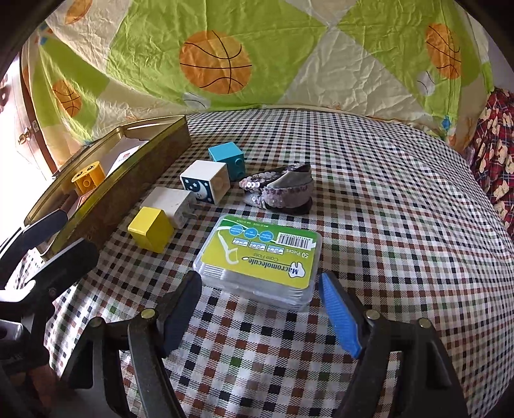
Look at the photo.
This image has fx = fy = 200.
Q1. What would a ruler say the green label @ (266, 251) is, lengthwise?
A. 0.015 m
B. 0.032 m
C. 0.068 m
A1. C

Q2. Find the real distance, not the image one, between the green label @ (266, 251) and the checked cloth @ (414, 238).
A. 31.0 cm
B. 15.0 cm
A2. B

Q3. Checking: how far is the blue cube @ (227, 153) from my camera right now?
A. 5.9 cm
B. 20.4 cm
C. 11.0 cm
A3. B

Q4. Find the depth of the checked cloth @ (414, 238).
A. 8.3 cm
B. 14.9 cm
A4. B

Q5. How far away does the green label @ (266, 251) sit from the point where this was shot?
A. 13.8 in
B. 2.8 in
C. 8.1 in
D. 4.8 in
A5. D

